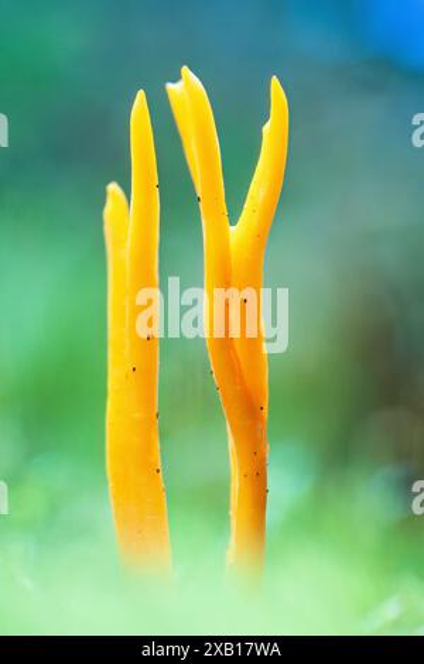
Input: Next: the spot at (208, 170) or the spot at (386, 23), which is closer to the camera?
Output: spot at (208, 170)
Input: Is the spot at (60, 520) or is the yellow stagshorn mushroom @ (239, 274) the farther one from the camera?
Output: spot at (60, 520)
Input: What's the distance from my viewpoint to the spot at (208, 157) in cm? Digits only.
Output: 13.5
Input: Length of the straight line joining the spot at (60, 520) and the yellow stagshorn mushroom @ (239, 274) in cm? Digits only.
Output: 4.4
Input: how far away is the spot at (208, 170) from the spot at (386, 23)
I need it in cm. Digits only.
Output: 5.2
